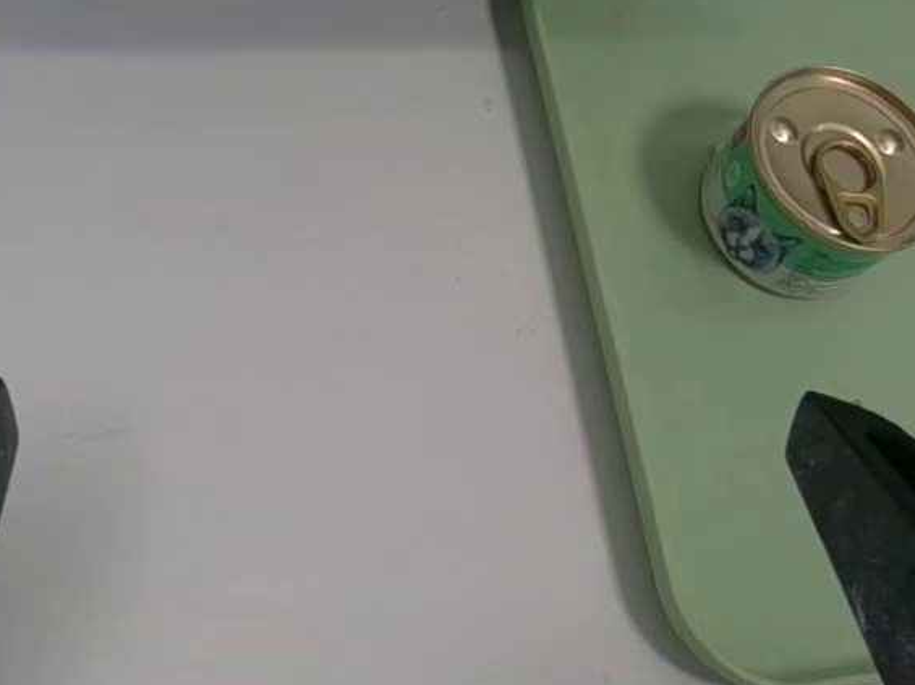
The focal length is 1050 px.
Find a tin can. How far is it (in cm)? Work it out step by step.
Location: (826, 172)
Opposite edges: (736, 270), (905, 102)
Size in pixels = sqrt((905 - 736)^2 + (270 - 102)^2) = 238 px
True size ≈ 7.5 cm
Distance = focal length * true size / size in pixels = 1050 * 7.5 / 238 = 33.1 cm
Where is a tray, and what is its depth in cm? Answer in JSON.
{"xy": [676, 10], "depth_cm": 37.3}
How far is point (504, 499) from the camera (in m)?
0.30
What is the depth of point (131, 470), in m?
0.28
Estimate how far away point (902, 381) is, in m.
0.34
